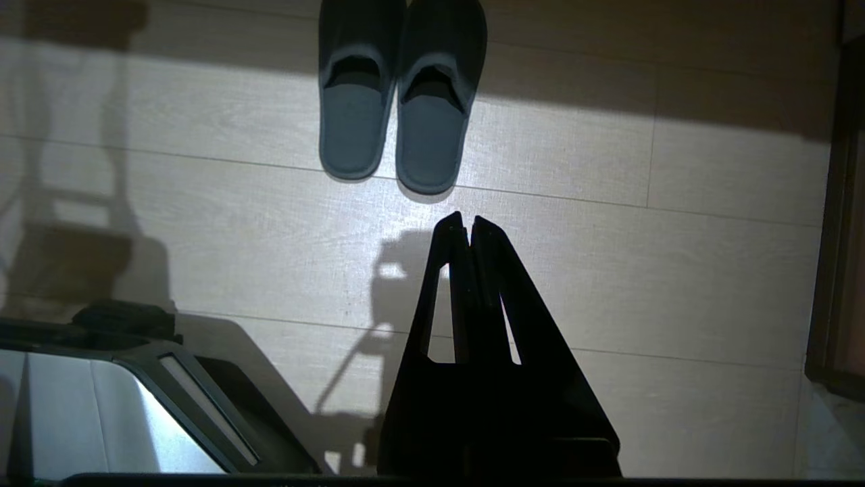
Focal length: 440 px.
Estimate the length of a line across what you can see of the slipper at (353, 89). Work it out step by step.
Actual size ≈ 9.4 cm
Opposite edges: (319, 89), (393, 89)
Apparent size = 393 − 319 = 74 px
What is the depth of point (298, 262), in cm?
55.8
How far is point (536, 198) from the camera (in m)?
0.57
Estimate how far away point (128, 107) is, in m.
0.55
